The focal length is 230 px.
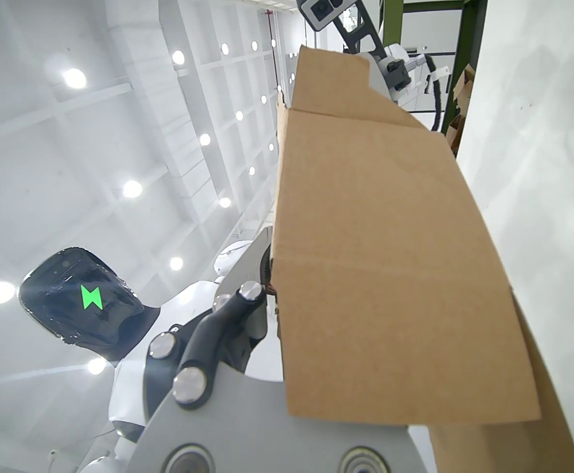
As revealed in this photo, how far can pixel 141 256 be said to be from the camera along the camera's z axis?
141.10 inches

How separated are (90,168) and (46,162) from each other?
1.541ft

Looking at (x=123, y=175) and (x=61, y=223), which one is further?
(x=123, y=175)

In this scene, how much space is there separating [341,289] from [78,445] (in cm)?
485.0

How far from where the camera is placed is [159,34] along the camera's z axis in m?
3.319

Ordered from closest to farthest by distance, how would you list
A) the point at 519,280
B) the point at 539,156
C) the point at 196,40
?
the point at 539,156 → the point at 519,280 → the point at 196,40

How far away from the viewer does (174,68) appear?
3629 mm

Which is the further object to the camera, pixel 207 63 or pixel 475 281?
pixel 207 63

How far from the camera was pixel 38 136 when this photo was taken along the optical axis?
240.4 cm

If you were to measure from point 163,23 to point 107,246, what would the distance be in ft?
12.149

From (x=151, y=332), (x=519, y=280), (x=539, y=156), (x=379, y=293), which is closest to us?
(x=379, y=293)

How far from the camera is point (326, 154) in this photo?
0.090 meters

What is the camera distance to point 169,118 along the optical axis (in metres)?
3.631

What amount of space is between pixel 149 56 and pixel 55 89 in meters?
1.398

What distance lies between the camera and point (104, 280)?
0.487 metres

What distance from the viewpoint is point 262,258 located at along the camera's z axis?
10.1 cm

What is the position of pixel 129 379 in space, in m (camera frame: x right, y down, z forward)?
(-0.253, 0.231, 0.372)

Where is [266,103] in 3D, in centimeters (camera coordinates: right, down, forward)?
(-54.3, -340.0, 568.0)

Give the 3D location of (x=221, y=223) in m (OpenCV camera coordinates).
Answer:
(-1.386, -0.290, 4.929)

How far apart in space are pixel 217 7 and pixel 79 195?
416.5 cm

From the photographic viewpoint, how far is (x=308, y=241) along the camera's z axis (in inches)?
2.76

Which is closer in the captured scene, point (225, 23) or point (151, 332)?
point (151, 332)

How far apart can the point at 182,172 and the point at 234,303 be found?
4.377 meters
